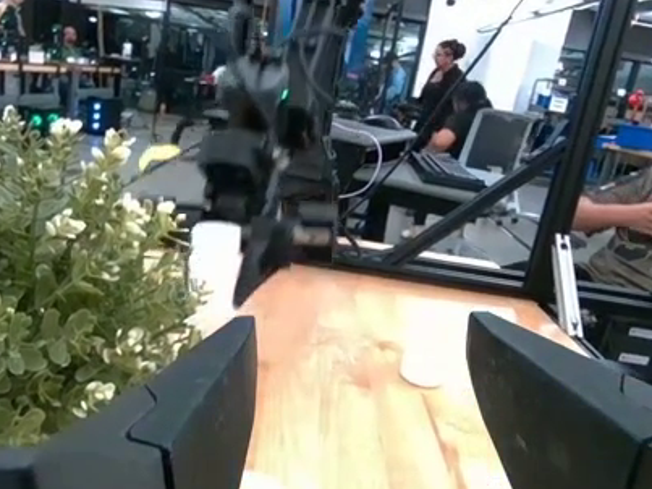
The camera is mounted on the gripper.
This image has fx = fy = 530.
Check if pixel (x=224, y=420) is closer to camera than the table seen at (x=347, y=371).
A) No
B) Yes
B
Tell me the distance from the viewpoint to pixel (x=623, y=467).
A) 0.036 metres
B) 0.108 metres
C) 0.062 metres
C
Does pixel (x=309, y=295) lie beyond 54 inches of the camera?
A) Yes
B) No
B
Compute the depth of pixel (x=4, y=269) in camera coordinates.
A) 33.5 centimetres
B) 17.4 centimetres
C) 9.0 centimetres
B
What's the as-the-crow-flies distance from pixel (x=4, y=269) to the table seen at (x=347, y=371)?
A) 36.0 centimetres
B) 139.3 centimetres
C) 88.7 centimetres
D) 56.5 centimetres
A
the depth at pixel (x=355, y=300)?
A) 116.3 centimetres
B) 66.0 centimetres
B
